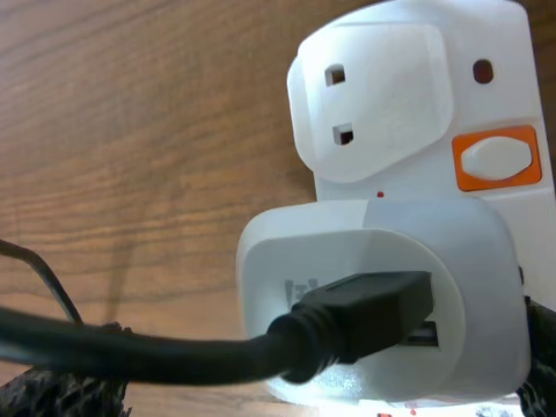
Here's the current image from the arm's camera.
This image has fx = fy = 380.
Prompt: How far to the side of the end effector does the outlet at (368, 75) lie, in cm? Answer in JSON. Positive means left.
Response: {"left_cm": -2}

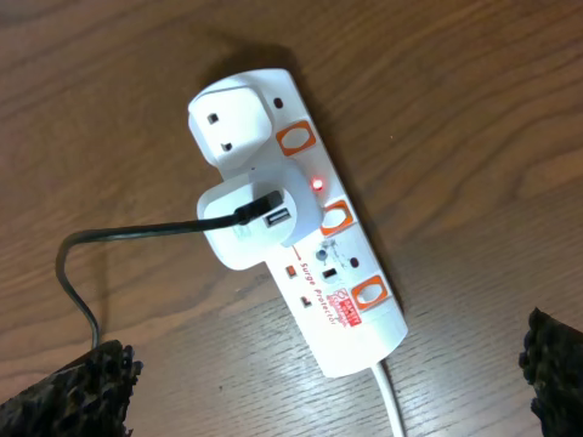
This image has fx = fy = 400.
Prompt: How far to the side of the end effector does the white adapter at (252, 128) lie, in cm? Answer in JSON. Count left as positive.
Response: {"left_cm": 4}

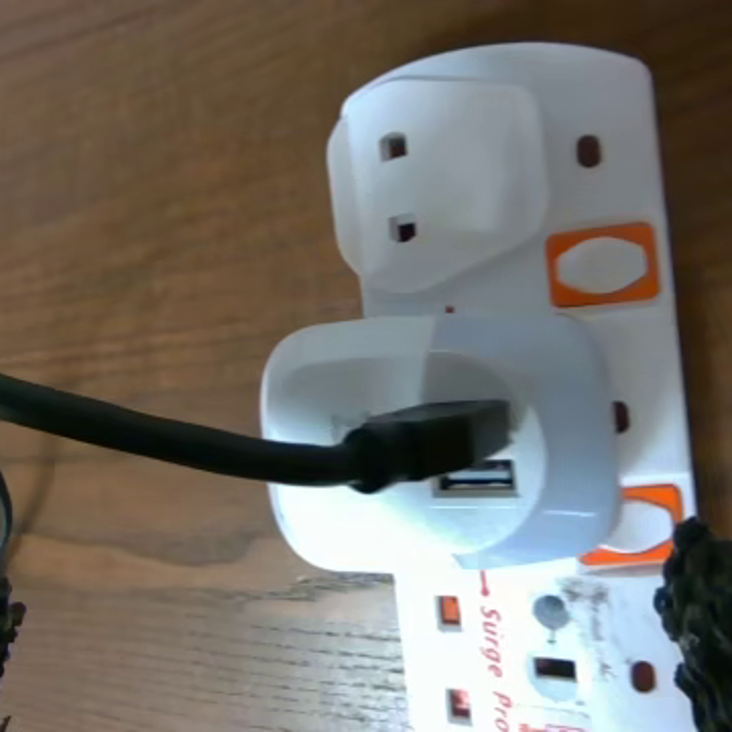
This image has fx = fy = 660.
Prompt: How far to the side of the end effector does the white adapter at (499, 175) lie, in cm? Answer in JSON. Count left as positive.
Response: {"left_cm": -4}

